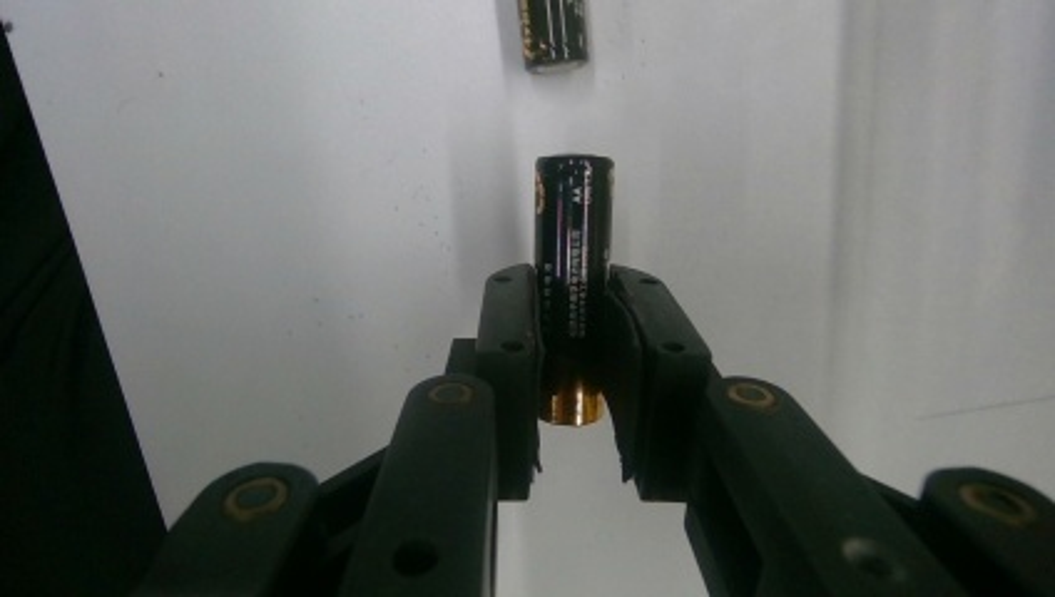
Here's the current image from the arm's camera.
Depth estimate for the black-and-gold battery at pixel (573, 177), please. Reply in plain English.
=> Approximately 9.0 cm.
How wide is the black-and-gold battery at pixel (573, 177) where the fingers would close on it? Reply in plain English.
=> 1.2 cm
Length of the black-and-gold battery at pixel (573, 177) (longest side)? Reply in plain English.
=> It's about 4.9 cm long.
